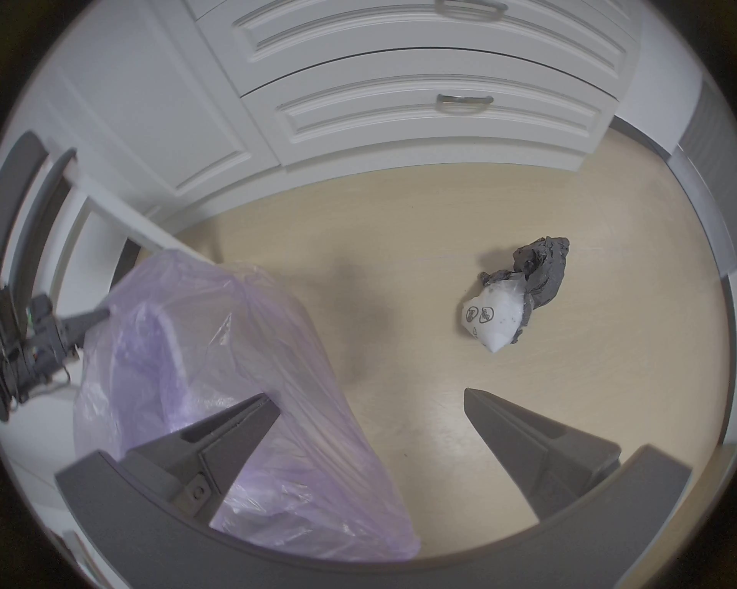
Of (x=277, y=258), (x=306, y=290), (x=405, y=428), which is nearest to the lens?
(x=405, y=428)

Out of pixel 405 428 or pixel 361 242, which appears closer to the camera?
pixel 405 428

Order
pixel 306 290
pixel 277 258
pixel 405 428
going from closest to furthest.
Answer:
1. pixel 405 428
2. pixel 306 290
3. pixel 277 258

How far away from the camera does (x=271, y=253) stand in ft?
1.370

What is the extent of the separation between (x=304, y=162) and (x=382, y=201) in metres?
0.210

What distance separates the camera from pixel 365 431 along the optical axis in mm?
270

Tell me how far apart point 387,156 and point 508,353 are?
18.26 inches

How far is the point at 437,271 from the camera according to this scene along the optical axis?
0.334 m

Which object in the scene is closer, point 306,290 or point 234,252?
point 306,290

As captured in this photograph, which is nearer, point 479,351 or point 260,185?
point 479,351

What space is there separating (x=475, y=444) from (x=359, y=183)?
0.562m

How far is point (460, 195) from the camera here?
1.241 ft

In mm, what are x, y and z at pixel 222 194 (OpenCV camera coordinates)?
(-415, -286, 447)

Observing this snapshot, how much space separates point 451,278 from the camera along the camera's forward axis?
32.5 cm

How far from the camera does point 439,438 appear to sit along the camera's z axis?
24.8 cm

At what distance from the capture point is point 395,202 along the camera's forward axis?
400 mm

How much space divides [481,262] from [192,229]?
0.870 metres

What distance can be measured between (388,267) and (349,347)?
0.505 ft

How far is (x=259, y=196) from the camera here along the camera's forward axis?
485 millimetres

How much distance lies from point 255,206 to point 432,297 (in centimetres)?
52.5

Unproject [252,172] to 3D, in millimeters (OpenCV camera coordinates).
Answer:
(-284, -299, 396)

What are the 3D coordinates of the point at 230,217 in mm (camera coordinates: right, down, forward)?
(-414, -232, 501)

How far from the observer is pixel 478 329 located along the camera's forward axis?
0.232 m
